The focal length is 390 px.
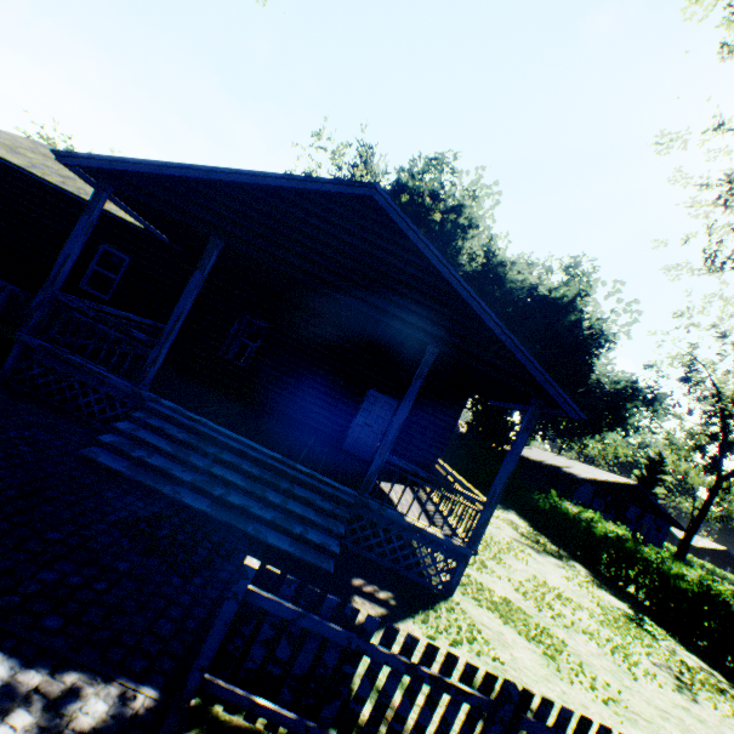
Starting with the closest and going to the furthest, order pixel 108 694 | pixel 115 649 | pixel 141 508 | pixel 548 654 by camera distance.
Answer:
pixel 108 694, pixel 115 649, pixel 141 508, pixel 548 654

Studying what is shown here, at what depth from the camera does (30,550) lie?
406cm

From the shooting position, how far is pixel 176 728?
2964 millimetres

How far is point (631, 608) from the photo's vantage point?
15081 mm

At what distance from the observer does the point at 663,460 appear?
6144 centimetres

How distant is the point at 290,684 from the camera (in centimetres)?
332

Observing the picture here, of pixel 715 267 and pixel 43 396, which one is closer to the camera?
pixel 43 396

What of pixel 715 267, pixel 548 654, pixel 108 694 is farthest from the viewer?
pixel 715 267

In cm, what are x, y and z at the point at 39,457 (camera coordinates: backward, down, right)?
(-578, 134, -486)

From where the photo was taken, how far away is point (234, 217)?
8.00 m

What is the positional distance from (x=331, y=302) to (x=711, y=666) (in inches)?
654

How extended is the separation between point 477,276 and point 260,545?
38341 millimetres

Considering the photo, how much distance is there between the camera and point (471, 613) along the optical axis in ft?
25.2

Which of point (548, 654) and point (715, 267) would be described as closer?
point (548, 654)

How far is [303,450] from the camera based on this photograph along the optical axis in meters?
9.82

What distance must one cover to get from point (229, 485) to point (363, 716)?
481 cm

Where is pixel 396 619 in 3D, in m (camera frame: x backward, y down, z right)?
(-6.14, 4.00, 0.46)

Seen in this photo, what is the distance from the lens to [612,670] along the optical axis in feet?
27.1

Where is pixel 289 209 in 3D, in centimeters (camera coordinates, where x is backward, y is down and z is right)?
(-805, -327, -161)

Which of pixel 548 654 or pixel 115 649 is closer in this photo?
pixel 115 649

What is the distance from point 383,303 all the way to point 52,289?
665cm

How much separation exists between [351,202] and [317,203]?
2.32ft

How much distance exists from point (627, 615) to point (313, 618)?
51.3ft
